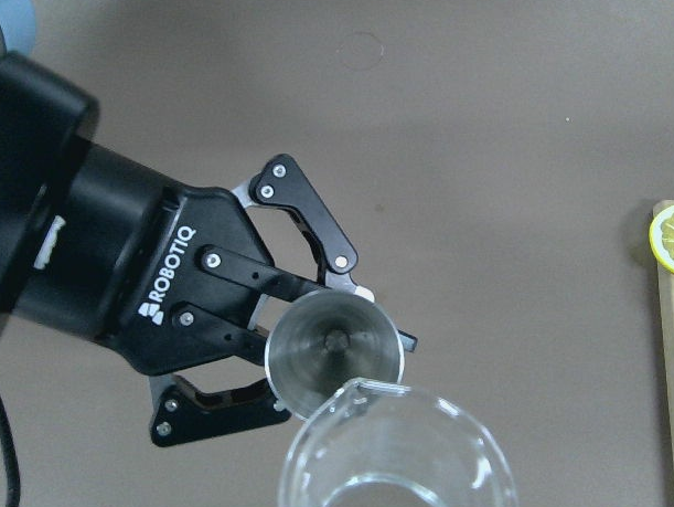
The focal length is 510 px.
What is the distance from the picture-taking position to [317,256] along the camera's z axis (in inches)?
8.46

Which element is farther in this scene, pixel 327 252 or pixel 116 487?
pixel 116 487

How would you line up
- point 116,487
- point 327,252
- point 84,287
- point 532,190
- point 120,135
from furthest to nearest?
point 120,135, point 532,190, point 116,487, point 327,252, point 84,287

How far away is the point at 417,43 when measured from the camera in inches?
18.28

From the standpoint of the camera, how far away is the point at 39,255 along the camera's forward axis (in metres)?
0.16

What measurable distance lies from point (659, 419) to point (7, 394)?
1.622 feet

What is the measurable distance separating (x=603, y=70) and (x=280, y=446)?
1.361 ft

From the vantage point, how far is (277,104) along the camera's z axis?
0.46 m

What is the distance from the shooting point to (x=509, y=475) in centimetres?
35.1

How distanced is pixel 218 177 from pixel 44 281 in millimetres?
283

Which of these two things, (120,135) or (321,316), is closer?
(321,316)

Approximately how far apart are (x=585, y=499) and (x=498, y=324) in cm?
13.3

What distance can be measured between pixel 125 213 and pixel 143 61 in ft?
1.20

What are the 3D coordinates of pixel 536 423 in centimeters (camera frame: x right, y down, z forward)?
(14.6, 12.4, 37.1)

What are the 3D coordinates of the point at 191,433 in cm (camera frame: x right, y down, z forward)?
(-5.7, 7.0, 19.8)

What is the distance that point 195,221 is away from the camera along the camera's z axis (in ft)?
0.62

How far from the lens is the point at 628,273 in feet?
1.30

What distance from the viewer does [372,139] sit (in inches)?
17.37

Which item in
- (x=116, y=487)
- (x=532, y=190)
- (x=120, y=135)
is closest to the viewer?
(x=116, y=487)

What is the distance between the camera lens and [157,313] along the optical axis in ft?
0.62

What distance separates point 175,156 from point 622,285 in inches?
15.07

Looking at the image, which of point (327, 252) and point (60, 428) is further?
point (60, 428)

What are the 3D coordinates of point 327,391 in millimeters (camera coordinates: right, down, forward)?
(-4, 49, 182)
